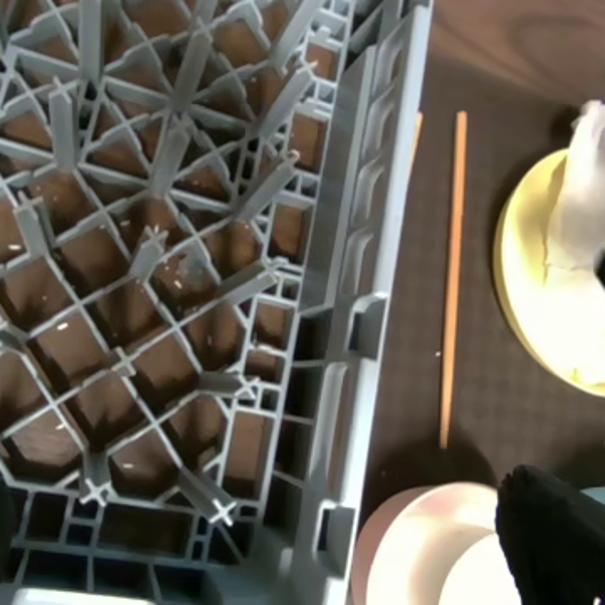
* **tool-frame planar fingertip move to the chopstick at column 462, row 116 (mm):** 157 right, 20 up
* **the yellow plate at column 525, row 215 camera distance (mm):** 394
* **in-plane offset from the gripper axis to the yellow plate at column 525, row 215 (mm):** 201 right, 44 down
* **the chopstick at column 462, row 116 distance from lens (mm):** 396
